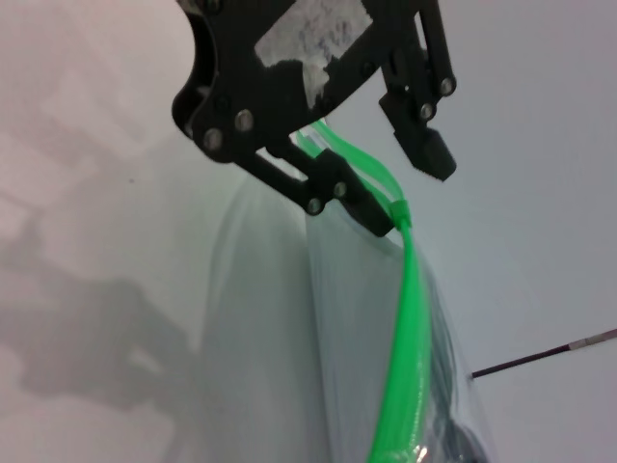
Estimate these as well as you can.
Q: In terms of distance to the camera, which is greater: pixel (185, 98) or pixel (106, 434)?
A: Pixel (106, 434).
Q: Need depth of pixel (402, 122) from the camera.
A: 206 mm.
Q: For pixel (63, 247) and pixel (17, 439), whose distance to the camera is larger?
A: Pixel (63, 247).
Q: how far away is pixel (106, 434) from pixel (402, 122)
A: 182 mm.
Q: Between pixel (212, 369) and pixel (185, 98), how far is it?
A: 186 mm.
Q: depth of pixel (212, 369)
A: 311 mm.
